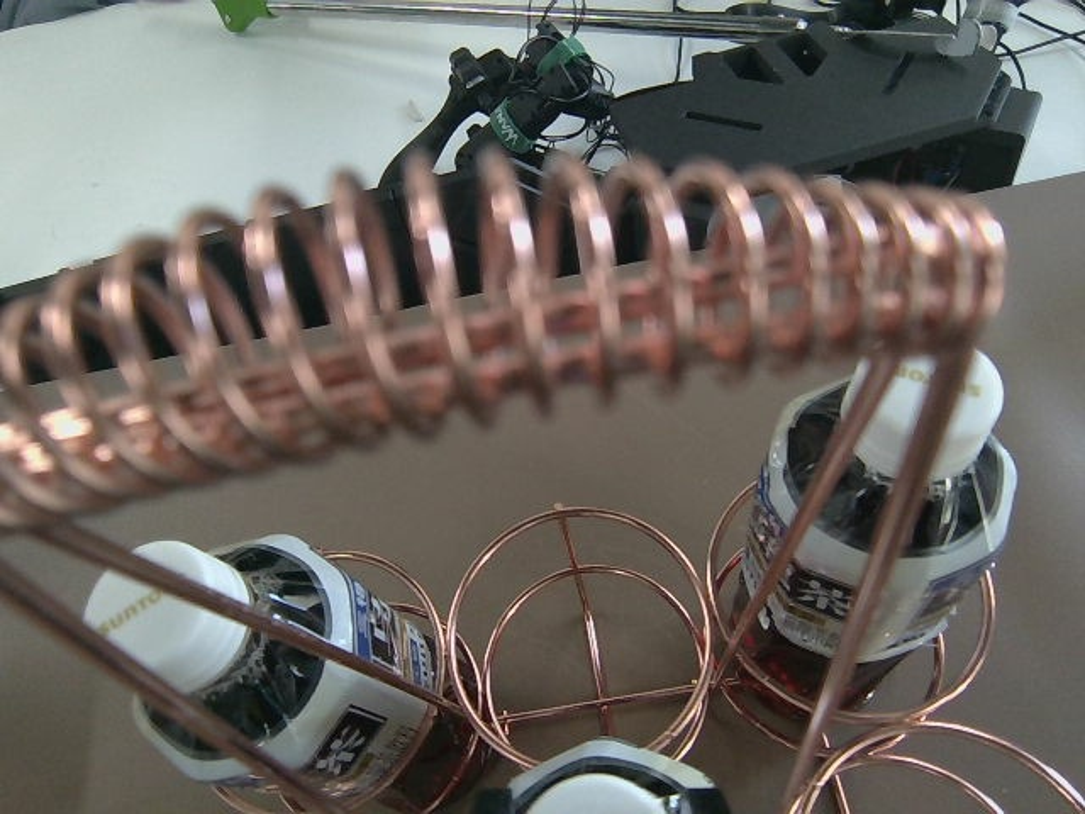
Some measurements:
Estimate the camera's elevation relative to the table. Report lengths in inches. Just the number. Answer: 14.5
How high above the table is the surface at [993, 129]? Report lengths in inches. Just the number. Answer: 0.8
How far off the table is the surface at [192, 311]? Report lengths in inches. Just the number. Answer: 12.4
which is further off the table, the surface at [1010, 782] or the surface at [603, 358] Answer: surface at [603, 358]
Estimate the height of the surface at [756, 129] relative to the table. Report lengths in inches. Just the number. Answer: 0.7
